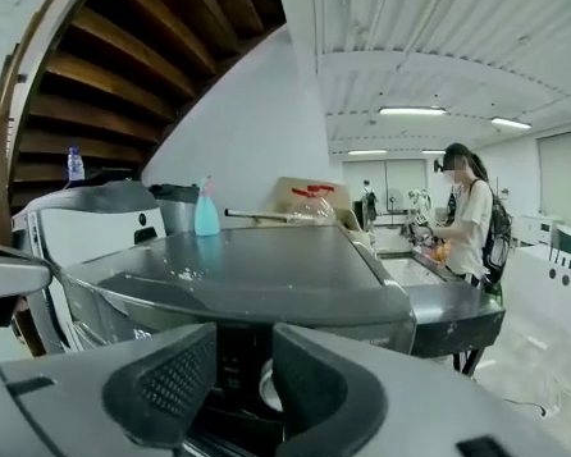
Q1. How far away from the viewer does point (214,113) sit? I need it in feet. Round it. Say it as you would aloud.
A1. five feet

Q2. Which one's nearer, the dial at (269,389) or point (264,154)?
A2. the dial at (269,389)

Q3. How far off is point (339,117) from whoever took this picture? I need it in feet. Round it. Say it as you would aloud.
A3. twelve feet

Q4. How far back from the lens is point (186,104)? I need it in feet. Round it. Say it as you would aloud.
A4. five feet

Q5. distance from camera to point (195,195)? I need it in feet. Round it. Say it as you would aloud.
A5. four feet

